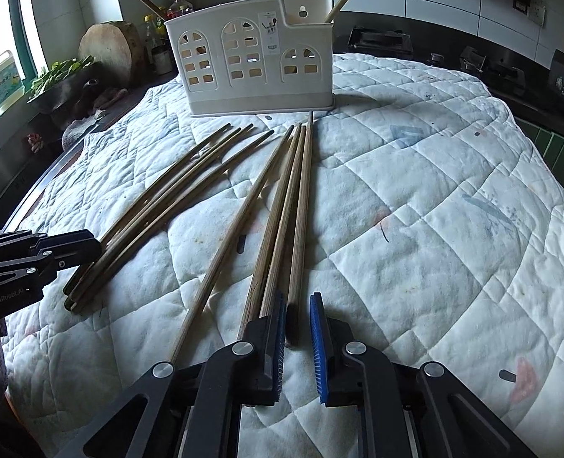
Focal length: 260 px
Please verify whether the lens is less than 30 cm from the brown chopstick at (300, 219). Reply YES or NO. YES.
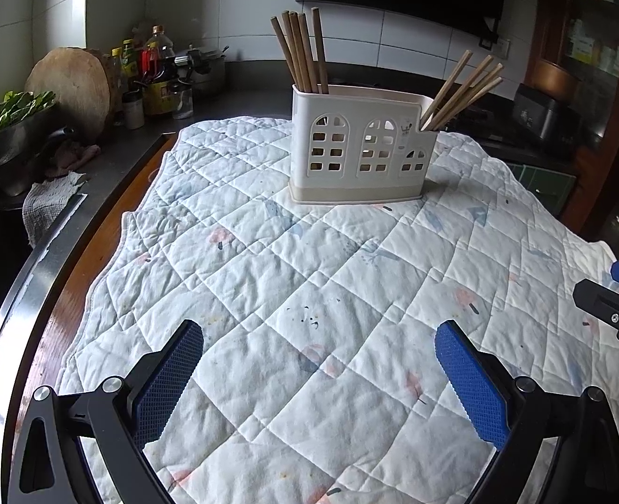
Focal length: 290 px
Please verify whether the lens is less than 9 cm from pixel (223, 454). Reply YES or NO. NO.
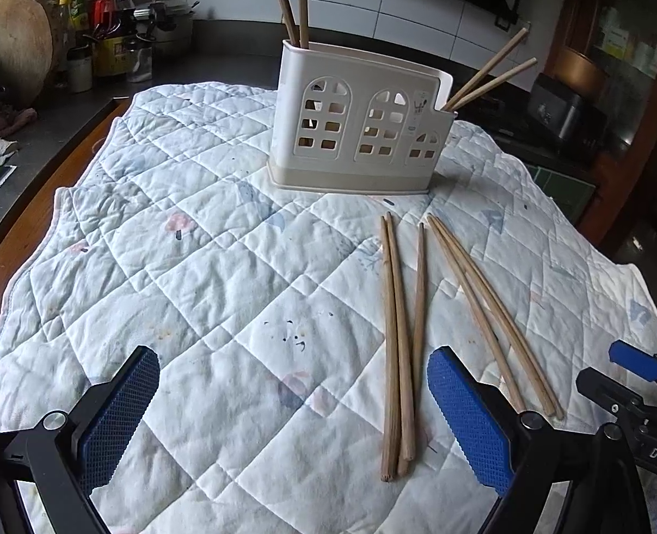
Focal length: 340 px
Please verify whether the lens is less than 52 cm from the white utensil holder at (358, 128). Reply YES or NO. YES.
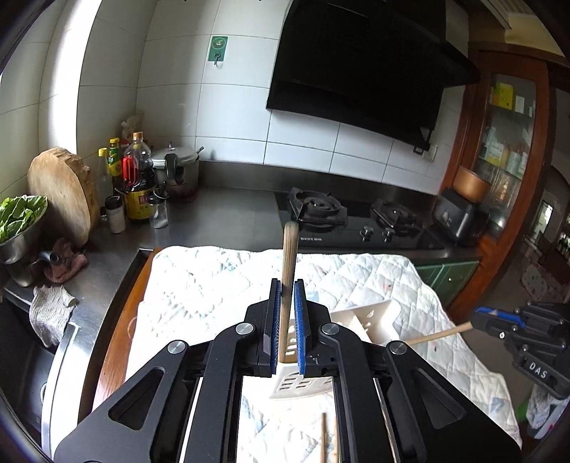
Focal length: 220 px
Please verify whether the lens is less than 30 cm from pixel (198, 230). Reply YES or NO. NO.
